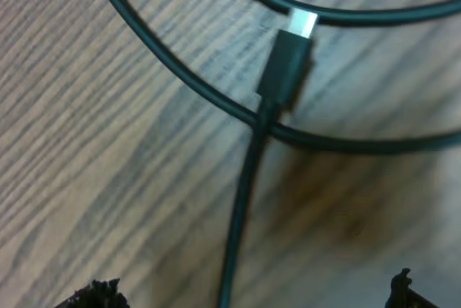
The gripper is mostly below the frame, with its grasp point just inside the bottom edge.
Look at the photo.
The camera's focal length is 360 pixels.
The tool-frame vertical offset from the gripper line to the connector @ (x=289, y=57) comes out to 0.058 metres up.
Along the gripper's pointing direction, the connector @ (x=289, y=57) lies ahead of the fingertips by 0.039 metres.
The side offset from the fingertips to the connector @ (x=289, y=57) works out to 0.010 metres to the right.
